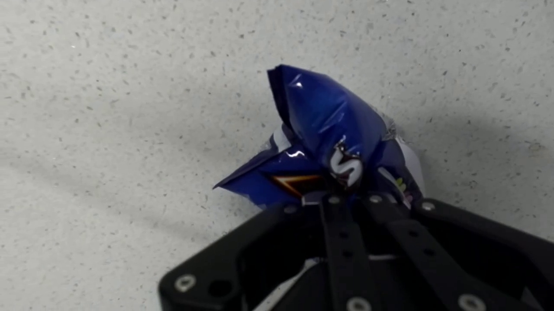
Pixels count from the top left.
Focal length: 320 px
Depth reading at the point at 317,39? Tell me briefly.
Around 181 mm.

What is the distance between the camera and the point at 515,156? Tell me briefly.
Somewhere near 204 mm.

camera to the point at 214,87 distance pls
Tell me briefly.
The depth is 194 mm.

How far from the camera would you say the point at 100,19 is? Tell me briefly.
Roughly 181 mm from the viewpoint.

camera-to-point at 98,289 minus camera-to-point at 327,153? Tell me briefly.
Roughly 125 mm.

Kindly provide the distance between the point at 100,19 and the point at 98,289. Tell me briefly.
Roughly 218 mm.

